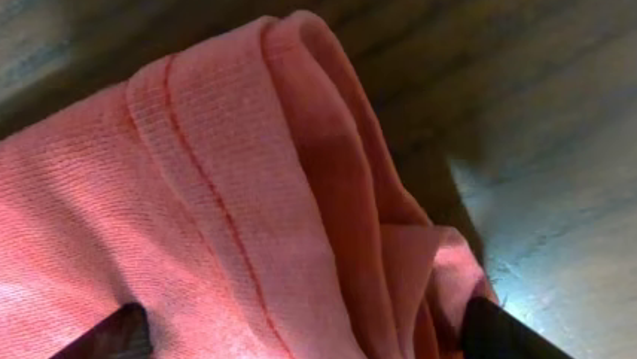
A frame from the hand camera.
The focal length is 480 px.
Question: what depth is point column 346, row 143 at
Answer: 6.8 centimeters

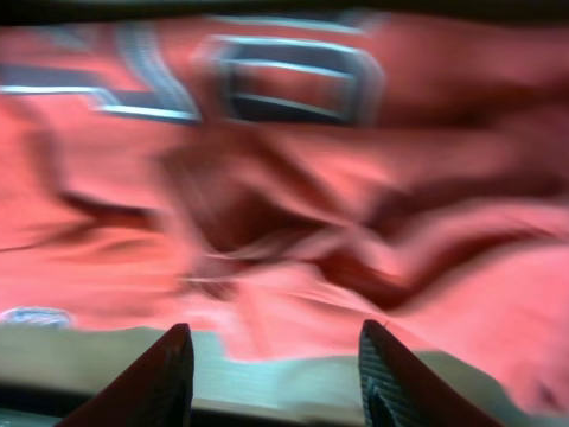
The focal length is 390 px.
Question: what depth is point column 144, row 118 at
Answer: 13.1 centimeters

